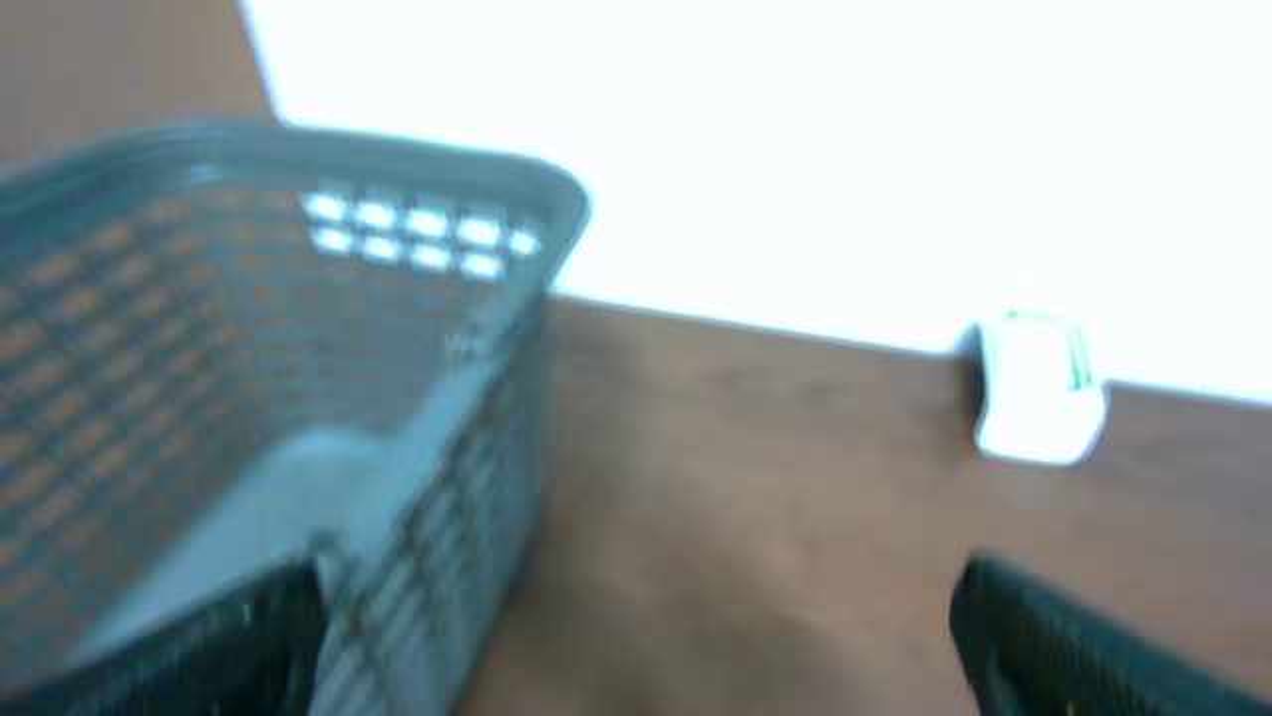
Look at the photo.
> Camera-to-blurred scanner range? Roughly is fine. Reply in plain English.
Somewhere near 0.54 m.
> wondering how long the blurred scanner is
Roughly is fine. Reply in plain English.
0.13 m.
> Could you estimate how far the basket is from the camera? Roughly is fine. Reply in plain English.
It's roughly 0.51 m from the lens.
